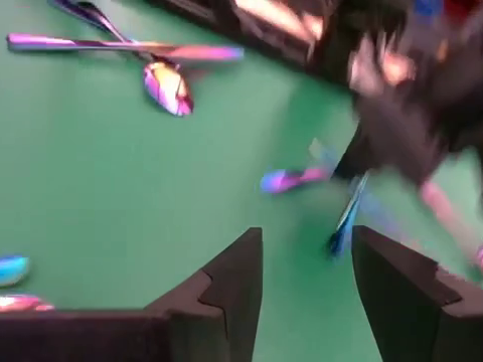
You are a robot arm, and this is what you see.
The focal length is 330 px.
Straight-line range from the fingertips to the blue handle at (x=0, y=272): 7.1 in.
